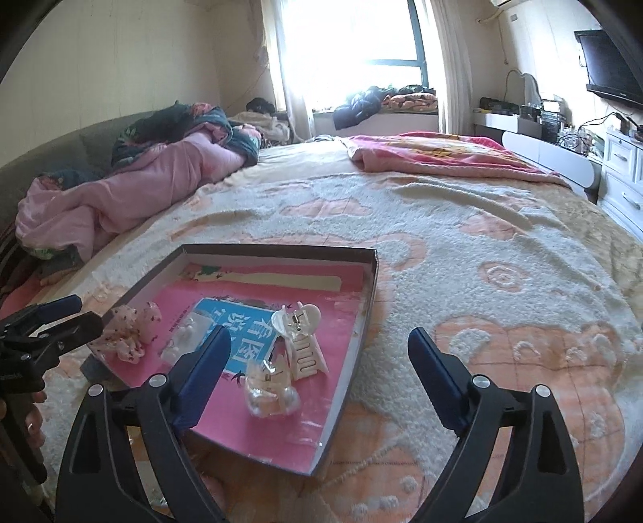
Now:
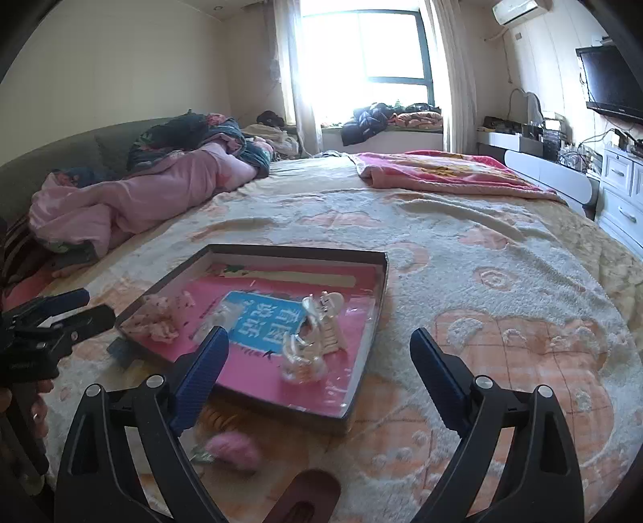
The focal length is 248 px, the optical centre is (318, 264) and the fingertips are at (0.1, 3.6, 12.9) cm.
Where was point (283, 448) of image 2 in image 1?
[250, 490]
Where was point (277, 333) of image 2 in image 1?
[247, 350]
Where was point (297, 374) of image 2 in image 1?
[264, 408]
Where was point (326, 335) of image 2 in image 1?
[301, 356]
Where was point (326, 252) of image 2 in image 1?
[307, 250]
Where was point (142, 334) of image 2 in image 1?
[110, 352]
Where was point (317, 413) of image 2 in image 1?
[285, 458]
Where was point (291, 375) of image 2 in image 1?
[256, 409]
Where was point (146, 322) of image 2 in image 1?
[116, 338]
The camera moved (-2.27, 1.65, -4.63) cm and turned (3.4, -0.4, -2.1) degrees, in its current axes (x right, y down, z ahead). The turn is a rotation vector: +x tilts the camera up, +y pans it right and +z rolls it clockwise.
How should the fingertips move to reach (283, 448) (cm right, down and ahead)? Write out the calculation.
Same point in image 1: (250, 490)
Lens distortion: too large to triangulate
Estimated depth ≈ 14.2 cm
Right of the camera ≈ -2.6 cm
Down from the camera ≈ 13.4 cm
Offset = (right, down, depth) - fingertips = (-2.6, 13.4, 14.2) - (0.1, 3.6, 12.9) = (-2.7, 9.8, 1.3) cm
Is that point where the fingertips would close? no
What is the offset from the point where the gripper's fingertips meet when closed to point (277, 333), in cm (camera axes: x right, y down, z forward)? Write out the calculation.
Same point in image 1: (247, 350)
Lens distortion: too large to triangulate
Estimated depth ≈ 25.3 cm
Right of the camera ≈ -4.4 cm
Down from the camera ≈ 7.3 cm
Offset = (right, down, depth) - fingertips = (-4.4, 7.3, 25.3) - (0.1, 3.6, 12.9) = (-4.5, 3.7, 12.4) cm
Is that point where the fingertips would close? no
